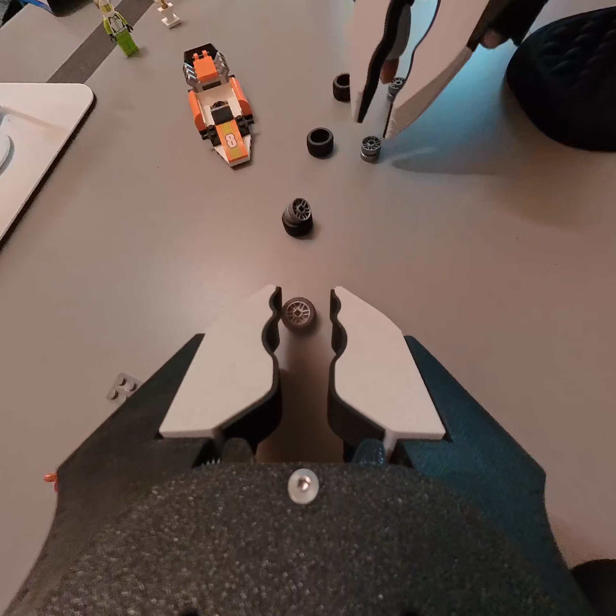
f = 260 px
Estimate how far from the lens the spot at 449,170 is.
7 in
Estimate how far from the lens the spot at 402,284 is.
6 in
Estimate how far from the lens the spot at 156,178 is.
8 in
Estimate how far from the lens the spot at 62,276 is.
7 in
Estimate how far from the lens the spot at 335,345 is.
4 in
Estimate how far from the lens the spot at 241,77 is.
10 in
